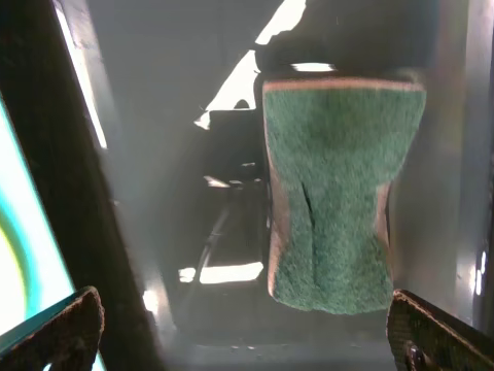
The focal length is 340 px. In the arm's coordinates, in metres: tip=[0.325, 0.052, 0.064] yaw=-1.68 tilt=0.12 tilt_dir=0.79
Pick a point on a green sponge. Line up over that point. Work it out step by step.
Green sponge: pixel (333, 196)
Where the gripper would land: (257, 210)
Offset right in the image ≈ 0.030 m
Offset up in the image ≈ 0.019 m
Image right, in the arm's axes = (cos(yaw), sin(yaw)) = (cos(-1.68), sin(-1.68)) = (-0.109, -0.994)
Image up, in the arm's axes = (-sin(yaw), cos(yaw)) = (0.994, -0.109)
Move = offset right · image right + offset up · image up = 0.030 · (-0.109, -0.994) + 0.019 · (0.994, -0.109) = (0.016, -0.032) m
Target = tip + move = (0.325, 0.052) + (0.016, -0.032) = (0.341, 0.020) m
Length of the move = √(0.016² + (-0.032)²) = 0.036 m
Lined up already (within 0.02 m)? 0.036 ≥ 0.02, so no
